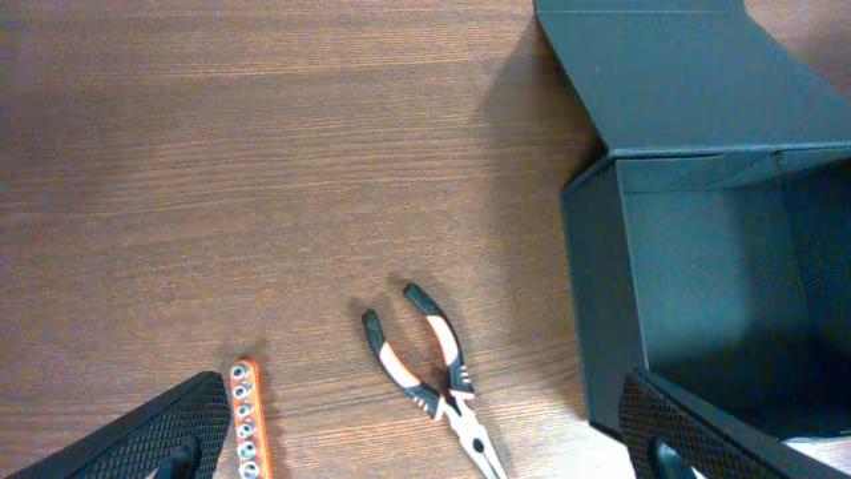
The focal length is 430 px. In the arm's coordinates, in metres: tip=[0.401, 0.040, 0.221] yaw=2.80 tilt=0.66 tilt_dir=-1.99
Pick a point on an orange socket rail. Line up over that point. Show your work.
Orange socket rail: at (253, 443)
Going straight down, the gripper lands at: (405, 348)
Offset right in the picture ~ -0.101 m
Offset up in the picture ~ -0.062 m
Picture right, in the arm's axes = (cos(yaw), sin(yaw)) = (cos(2.80), sin(2.80)) = (-0.942, 0.335)
Picture up, in the arm's axes = (-sin(yaw), cos(yaw)) = (-0.335, -0.942)
Move = offset right * picture right + offset up * picture up = -0.101 * (-0.942, 0.335) + (-0.062) * (-0.335, -0.942) = (0.116, 0.025) m
Goal = tip + move = (0.401, 0.040) + (0.116, 0.025) = (0.517, 0.065) m
Length of the move = sqrt(0.116**2 + 0.025**2) = 0.119 m
Lined up before the move (within 0.02 m)? 0.119 >= 0.02, so no
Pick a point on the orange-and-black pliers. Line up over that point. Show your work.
Orange-and-black pliers: at (442, 405)
Going straight down, the gripper lands at: (405, 348)
Offset right in the picture ~ 0.026 m
Offset up in the picture ~ -0.037 m
Picture right, in the arm's axes = (cos(yaw), sin(yaw)) = (cos(2.80), sin(2.80)) = (-0.942, 0.335)
Picture up, in the arm's axes = (-sin(yaw), cos(yaw)) = (-0.335, -0.942)
Move = offset right * picture right + offset up * picture up = 0.026 * (-0.942, 0.335) + (-0.037) * (-0.335, -0.942) = (-0.012, 0.044) m
Goal = tip + move = (0.401, 0.040) + (-0.012, 0.044) = (0.389, 0.084) m
Length of the move = sqrt((-0.012)**2 + 0.044**2) = 0.046 m
Lined up before the move (within 0.02 m)? 0.046 >= 0.02, so no
